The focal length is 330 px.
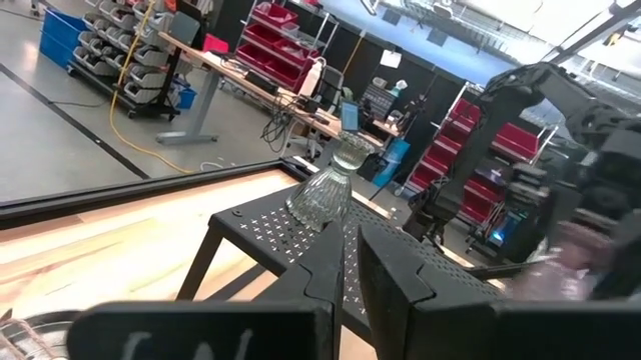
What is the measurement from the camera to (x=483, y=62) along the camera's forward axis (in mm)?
4449

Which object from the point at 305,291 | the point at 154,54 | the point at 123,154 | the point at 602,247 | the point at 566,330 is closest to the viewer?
the point at 566,330

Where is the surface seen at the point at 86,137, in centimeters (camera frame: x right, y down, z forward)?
(-163.5, -31.5, 221.9)

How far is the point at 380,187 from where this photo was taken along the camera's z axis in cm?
426.6

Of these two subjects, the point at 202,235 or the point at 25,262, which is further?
the point at 202,235

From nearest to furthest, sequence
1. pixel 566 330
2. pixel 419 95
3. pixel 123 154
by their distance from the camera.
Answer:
pixel 566 330, pixel 123 154, pixel 419 95

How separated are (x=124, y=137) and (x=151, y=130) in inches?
13.85

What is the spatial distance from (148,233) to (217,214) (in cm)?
20.5

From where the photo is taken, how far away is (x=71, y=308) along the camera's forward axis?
0.278 m

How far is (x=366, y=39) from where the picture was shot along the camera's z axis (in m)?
4.333

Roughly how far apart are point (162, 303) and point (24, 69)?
147.35 inches

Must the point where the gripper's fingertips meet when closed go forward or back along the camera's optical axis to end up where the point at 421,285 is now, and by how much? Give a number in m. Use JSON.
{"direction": "back", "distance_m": 0.045}

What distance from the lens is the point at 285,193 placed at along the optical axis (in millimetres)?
359

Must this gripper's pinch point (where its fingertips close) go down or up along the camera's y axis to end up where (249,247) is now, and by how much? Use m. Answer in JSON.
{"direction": "down", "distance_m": 0.030}

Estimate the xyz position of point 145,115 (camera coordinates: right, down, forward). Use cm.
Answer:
(-165.9, -63.3, 301.2)

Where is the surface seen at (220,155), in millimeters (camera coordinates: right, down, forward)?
(-969, -261, 3070)

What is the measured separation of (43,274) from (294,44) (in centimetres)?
413.3

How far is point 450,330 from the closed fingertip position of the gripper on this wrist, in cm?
6.4

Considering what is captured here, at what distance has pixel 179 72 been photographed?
9.998 ft

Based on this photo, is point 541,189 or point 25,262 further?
point 541,189

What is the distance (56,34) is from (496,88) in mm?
3864

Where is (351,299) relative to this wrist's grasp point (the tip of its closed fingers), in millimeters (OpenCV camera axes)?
(11, 68, 131)

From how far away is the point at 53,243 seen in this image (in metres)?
0.327

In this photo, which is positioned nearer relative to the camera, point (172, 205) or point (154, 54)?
point (172, 205)

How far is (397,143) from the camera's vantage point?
13.752ft

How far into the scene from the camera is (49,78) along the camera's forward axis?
2.743m
